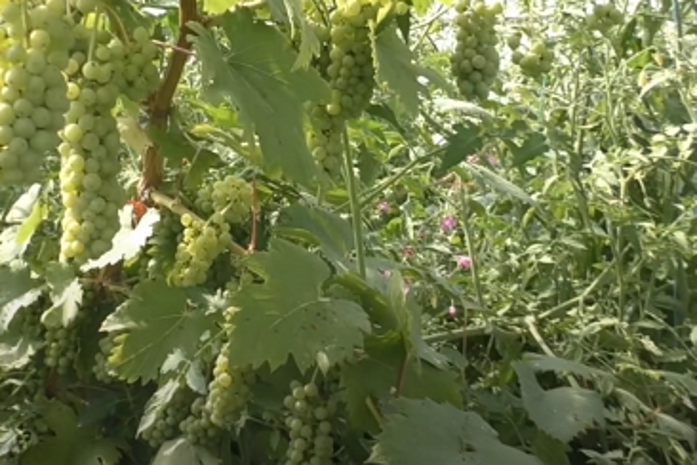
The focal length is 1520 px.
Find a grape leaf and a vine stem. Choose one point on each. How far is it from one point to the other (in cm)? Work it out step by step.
Grape leaf: pixel (263, 90), depth ~ 124.4 cm
Vine stem: pixel (353, 202), depth ~ 134.9 cm
Difference across the image ~ 12.3 cm
Depth difference = 134.9 - 124.4 = 10.5 cm
Straight-line distance = sqrt(difference across the image**2 + depth difference**2) = sqrt(12.3**2 + 10.5**2) = 16.2 cm
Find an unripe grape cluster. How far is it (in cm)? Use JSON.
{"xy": [61, 86], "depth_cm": 103.4}
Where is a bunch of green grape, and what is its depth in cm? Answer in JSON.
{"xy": [21, 77], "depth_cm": 102.1}
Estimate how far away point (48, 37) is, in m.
1.047
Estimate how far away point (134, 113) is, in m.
1.333
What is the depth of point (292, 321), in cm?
124.7
